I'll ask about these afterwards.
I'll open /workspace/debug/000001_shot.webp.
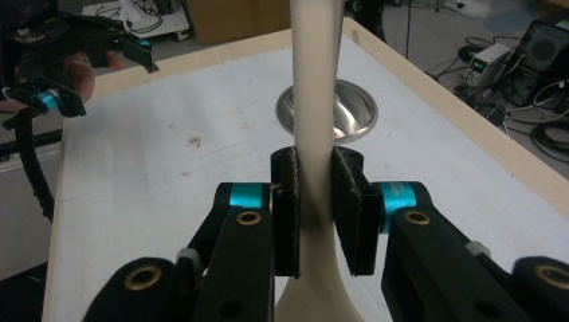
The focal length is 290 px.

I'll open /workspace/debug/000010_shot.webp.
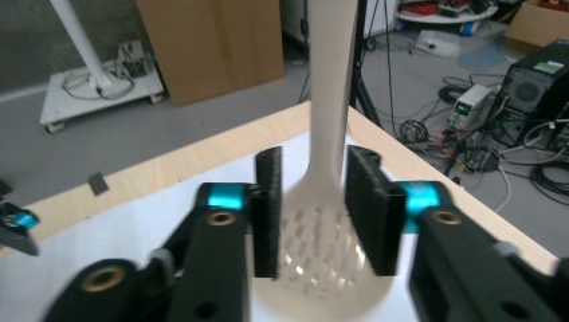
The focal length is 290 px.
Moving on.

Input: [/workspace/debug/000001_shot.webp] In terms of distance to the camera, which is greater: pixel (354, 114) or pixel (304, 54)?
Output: Pixel (354, 114) is the farther one.
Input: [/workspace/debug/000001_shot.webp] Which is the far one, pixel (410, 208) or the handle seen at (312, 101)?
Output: The handle seen at (312, 101) is further away.
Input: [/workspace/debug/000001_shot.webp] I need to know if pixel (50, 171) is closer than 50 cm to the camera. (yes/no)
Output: No
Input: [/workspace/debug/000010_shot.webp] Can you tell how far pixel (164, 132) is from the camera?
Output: The camera is 159.7 cm from pixel (164, 132).
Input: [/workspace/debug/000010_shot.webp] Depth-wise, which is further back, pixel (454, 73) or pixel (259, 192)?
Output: Pixel (454, 73), it's more distant.
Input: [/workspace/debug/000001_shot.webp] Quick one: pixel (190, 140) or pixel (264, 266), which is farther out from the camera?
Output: Pixel (190, 140), by depth.
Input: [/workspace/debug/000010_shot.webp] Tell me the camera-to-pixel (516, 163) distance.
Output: Maybe 128.7 cm.
